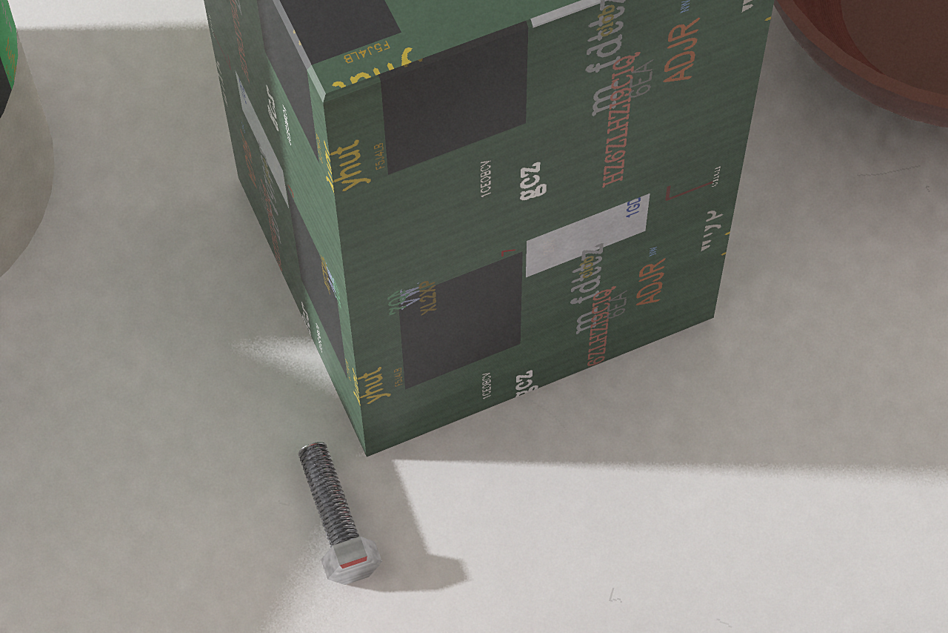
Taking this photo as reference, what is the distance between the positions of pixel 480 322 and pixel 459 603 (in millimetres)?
55

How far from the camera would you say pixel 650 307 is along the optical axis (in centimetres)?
41.4

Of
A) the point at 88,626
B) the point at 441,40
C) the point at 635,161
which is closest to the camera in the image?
the point at 441,40

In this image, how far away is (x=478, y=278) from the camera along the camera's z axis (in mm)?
374

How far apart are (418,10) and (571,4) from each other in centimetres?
2.3

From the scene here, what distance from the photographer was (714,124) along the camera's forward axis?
0.36m

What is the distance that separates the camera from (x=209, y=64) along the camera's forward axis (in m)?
0.46

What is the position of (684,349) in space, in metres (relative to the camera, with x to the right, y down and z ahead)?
(0.042, 0.007, 0.428)

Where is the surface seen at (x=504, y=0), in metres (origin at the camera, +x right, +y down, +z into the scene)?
(0.005, -0.047, 0.316)

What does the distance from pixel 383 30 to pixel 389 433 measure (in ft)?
0.39

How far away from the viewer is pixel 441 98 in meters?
0.32

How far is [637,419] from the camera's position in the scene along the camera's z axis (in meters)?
0.42

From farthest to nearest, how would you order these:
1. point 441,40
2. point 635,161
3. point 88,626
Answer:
1. point 88,626
2. point 635,161
3. point 441,40

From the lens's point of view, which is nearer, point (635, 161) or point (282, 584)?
point (635, 161)

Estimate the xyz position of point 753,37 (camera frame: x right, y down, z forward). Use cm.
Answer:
(4.5, -4.5, 34.5)

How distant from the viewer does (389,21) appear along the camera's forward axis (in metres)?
0.32

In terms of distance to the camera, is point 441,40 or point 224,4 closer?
point 441,40

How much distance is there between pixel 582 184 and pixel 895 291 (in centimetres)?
10.0

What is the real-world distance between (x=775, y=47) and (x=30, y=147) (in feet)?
0.53

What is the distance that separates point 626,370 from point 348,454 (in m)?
0.06

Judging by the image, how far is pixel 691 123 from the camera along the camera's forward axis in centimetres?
36.0

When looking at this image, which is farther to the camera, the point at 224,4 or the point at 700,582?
the point at 700,582

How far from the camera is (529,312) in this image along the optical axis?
0.39 meters
